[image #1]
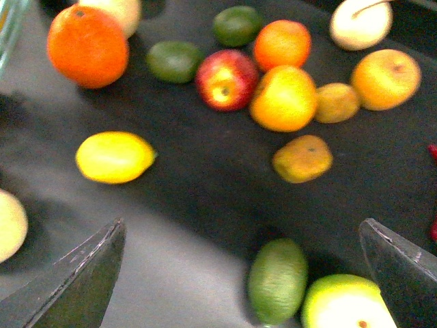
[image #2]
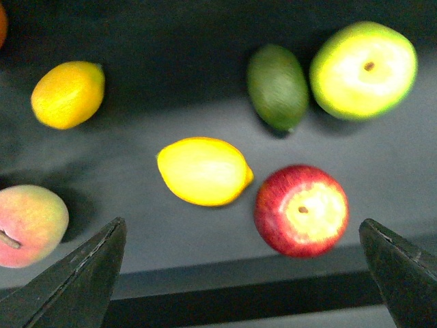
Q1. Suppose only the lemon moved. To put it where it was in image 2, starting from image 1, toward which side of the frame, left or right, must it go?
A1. right

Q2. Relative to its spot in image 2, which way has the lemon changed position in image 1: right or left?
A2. left

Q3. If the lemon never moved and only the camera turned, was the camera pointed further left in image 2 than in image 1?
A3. yes

